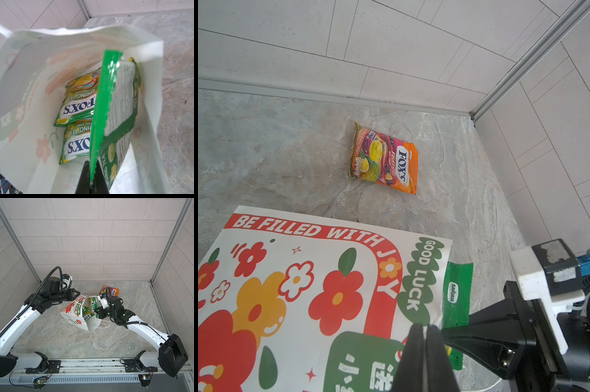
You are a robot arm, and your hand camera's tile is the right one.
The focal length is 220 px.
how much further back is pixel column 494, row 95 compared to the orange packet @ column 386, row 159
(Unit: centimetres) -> 23.5 centimeters
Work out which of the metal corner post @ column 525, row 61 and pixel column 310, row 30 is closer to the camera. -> Pixel column 310, row 30
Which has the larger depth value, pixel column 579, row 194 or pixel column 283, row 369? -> Pixel column 579, row 194
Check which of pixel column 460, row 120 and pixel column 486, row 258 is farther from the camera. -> Pixel column 460, row 120
